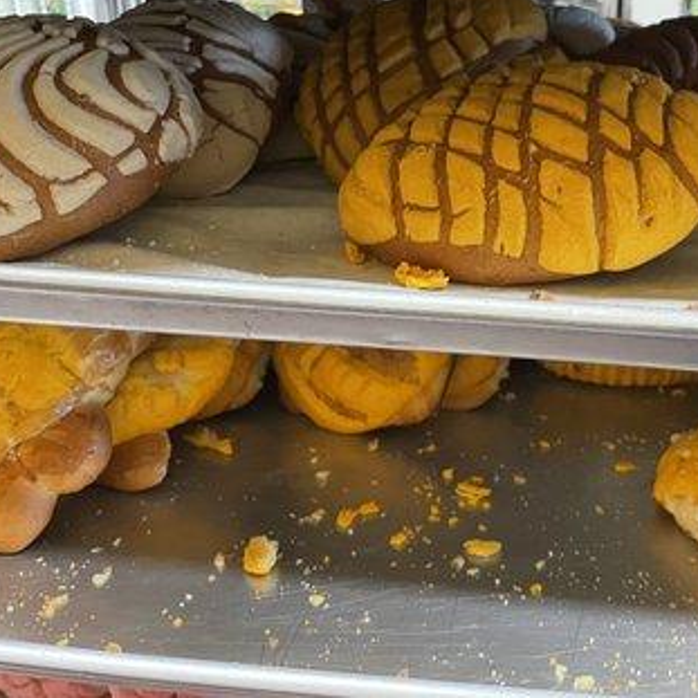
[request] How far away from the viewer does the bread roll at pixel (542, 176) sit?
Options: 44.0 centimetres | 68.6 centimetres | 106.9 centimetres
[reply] 44.0 centimetres
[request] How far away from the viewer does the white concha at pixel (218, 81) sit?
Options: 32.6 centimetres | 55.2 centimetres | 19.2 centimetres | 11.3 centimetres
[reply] 55.2 centimetres
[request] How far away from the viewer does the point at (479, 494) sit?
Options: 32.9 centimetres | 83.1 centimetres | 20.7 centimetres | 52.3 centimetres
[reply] 52.3 centimetres
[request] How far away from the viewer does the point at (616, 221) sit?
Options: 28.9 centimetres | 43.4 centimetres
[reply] 43.4 centimetres
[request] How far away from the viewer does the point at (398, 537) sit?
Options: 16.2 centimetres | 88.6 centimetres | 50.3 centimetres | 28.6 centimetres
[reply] 50.3 centimetres
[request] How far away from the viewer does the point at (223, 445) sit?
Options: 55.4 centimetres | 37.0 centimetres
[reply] 55.4 centimetres
